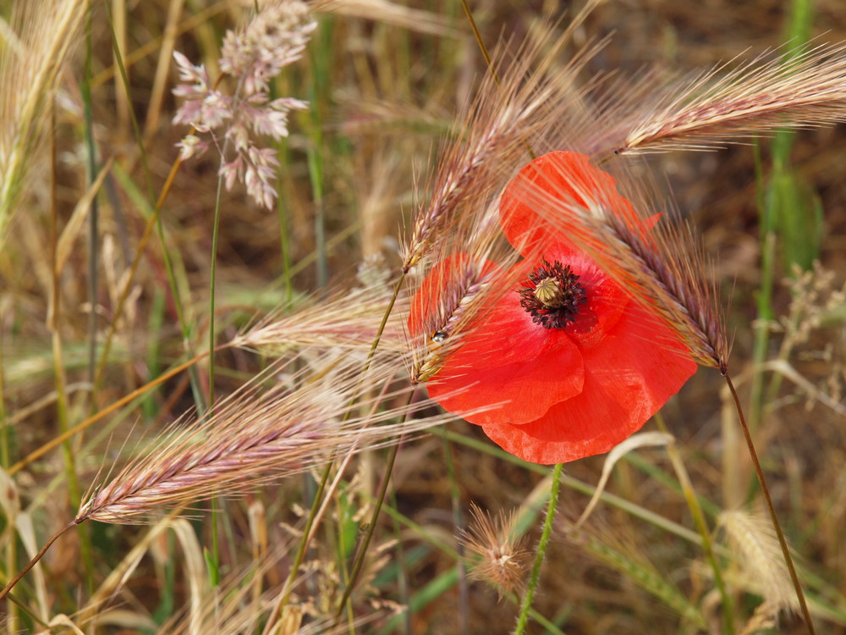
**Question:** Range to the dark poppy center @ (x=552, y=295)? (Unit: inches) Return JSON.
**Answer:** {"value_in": 10.7}

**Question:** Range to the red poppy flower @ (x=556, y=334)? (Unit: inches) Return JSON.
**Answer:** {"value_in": 10.7}

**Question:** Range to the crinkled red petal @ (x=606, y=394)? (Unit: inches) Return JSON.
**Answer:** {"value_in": 10.1}

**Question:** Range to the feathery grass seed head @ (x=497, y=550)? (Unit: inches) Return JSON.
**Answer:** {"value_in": 10.2}

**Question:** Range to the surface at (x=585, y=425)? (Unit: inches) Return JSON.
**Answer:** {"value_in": 10.0}

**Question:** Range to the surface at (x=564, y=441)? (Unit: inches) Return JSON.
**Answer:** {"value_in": 10.0}

